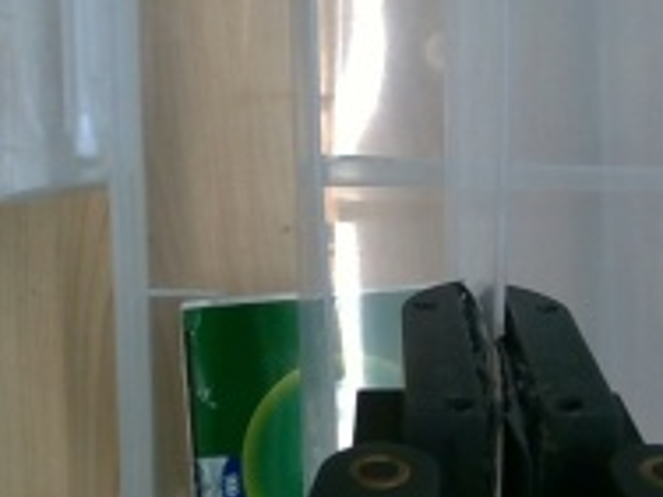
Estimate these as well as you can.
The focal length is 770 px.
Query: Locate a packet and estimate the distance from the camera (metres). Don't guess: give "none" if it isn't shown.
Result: (252, 421), 0.19 meters
